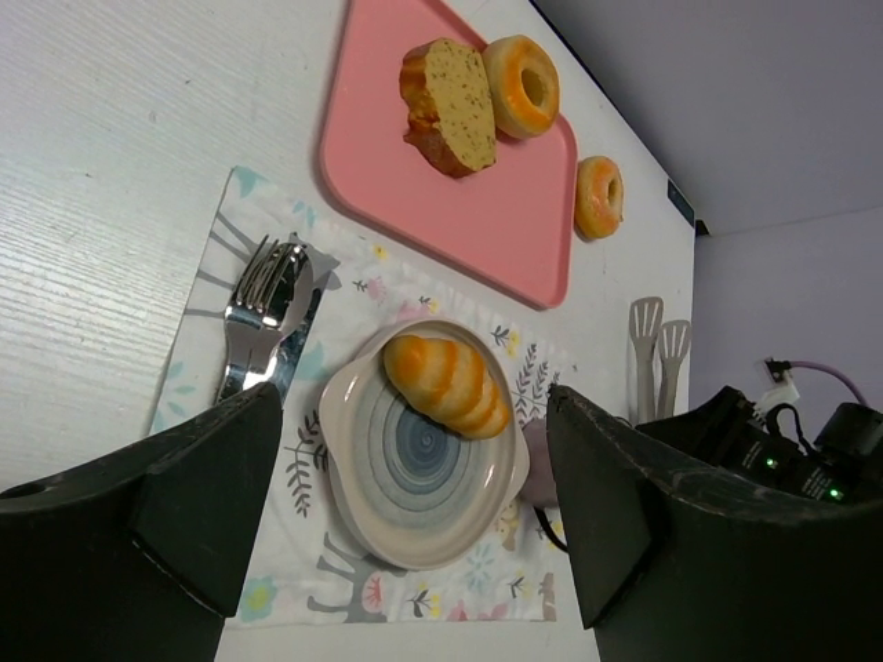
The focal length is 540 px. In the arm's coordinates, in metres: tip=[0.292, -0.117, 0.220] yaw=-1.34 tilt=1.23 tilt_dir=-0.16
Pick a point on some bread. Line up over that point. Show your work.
Bread: at (444, 382)
Spot straight below the gripper: (146, 412)
Error right in the image ≈ 0.181 m
Error up in the image ≈ 0.025 m
Image right, in the arm's axes = (cos(yaw), sin(yaw)) = (cos(-1.34), sin(-1.34)) = (0.229, -0.973)
Image up, in the arm's axes = (-sin(yaw), cos(yaw)) = (0.973, 0.229)
Move = error right × image right + error up × image up = 0.181 × (0.229, -0.973) + 0.025 × (0.973, 0.229) = (0.066, -0.170) m
New position = tip + move = (0.292, -0.117) + (0.066, -0.170) = (0.358, -0.287) m
Length of the move = √(0.066² + (-0.170)²) = 0.182 m
Already lined up (within 0.02 m)? 0.182 ≥ 0.02, so no
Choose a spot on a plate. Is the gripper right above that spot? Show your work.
Plate: at (414, 497)
Spot straight below the gripper: (146, 412)
Error right in the image ≈ 0.189 m
Error up in the image ≈ -0.058 m
Image right, in the arm's axes = (cos(yaw), sin(yaw)) = (cos(-1.34), sin(-1.34)) = (0.229, -0.973)
Image up, in the arm's axes = (-sin(yaw), cos(yaw)) = (0.973, 0.229)
Move = error right × image right + error up × image up = 0.189 × (0.229, -0.973) + (-0.058) × (0.973, 0.229) = (-0.013, -0.197) m
New position = tip + move = (0.292, -0.117) + (-0.013, -0.197) = (0.279, -0.314) m
Length of the move = √((-0.013)² + (-0.197)²) = 0.197 m
Lined up (within 0.02 m)? 0.197 ≥ 0.02, so no
